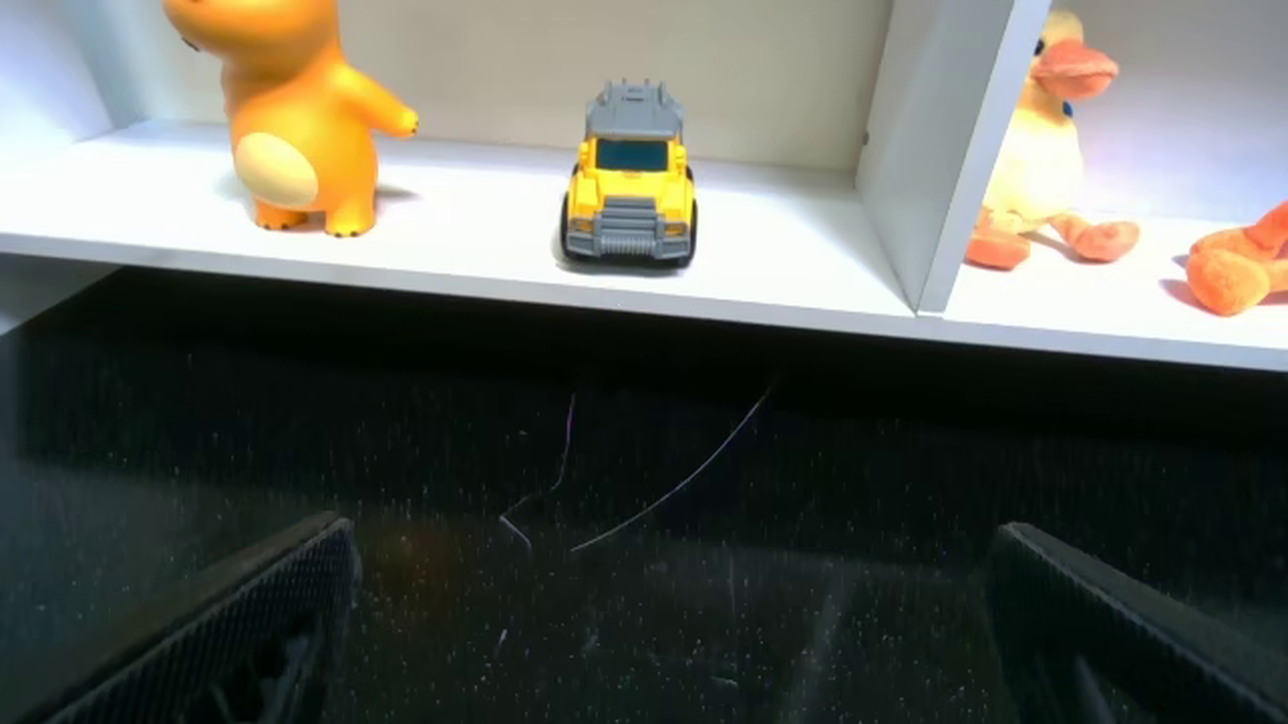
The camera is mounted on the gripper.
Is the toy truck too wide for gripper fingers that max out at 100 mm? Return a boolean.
false
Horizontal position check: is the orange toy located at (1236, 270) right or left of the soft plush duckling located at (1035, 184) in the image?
right
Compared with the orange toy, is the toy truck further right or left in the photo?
left
